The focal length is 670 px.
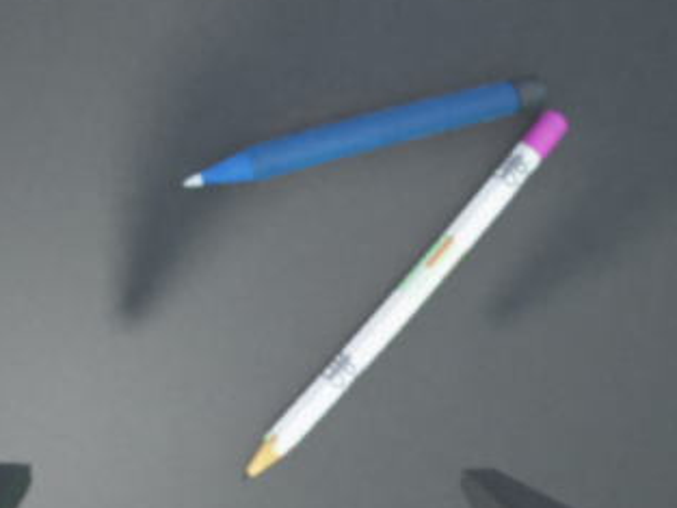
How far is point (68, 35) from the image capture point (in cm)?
16.5

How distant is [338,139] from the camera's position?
0.171 meters

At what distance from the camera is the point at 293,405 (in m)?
0.187

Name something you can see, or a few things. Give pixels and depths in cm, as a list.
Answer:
- pencil [412, 290]: 18.1 cm
- pen [377, 130]: 17.2 cm

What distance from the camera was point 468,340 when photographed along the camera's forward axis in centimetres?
19.3

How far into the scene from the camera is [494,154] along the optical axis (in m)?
0.188

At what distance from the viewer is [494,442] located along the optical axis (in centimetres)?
19.9

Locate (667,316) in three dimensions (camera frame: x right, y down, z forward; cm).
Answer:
(11.0, 1.9, 20.4)

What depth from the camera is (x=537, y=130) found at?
0.182m

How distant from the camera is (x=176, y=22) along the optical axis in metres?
0.169
